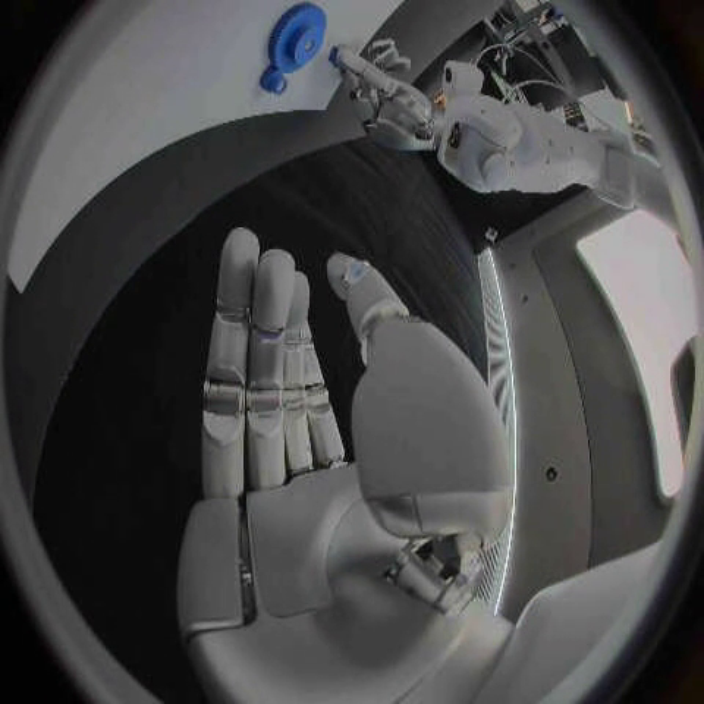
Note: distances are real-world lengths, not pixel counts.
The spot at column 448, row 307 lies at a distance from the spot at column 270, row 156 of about 1.41 metres.
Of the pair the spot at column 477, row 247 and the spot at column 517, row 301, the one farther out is the spot at column 477, row 247.
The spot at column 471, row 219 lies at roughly 2.14 metres from the camera.
